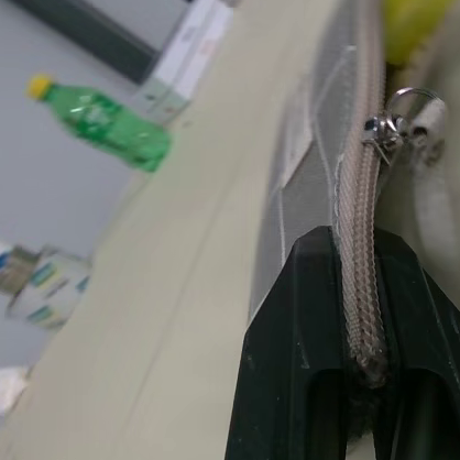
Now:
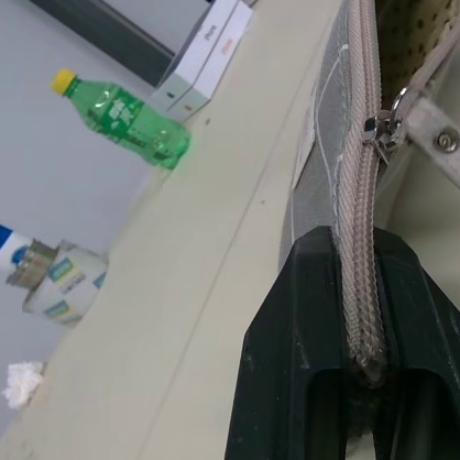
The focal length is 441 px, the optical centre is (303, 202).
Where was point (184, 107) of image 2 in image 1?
[164, 109]
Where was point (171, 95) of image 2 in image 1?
[150, 97]
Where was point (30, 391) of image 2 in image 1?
[15, 396]
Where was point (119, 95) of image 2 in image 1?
[96, 99]
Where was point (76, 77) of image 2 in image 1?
[51, 83]
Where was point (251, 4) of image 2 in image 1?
[231, 4]
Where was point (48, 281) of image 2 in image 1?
[31, 286]
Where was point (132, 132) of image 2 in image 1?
[111, 136]
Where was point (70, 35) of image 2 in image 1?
[50, 36]
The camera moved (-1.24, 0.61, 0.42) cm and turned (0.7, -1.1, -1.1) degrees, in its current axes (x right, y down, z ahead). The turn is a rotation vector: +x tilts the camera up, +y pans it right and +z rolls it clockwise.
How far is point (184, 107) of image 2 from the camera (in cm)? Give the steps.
In image 1: (164, 109)
Lens distortion: small
With the camera's turn undone = (164, 109) rotated by (-0.7, 1.1, 1.1) degrees = (175, 113)
Disparity in x = 175 - 184 = -9 px, too small to triangulate
Depth by eye ≈ 57.8 cm
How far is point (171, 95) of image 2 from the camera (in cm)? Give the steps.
In image 1: (150, 97)
Lens distortion: small
With the camera's turn undone = (150, 97) rotated by (-0.7, 1.1, 1.1) degrees = (162, 101)
Disparity in x = 162 - 171 = -9 px, too small to triangulate
Depth by eye ≈ 56.8 cm
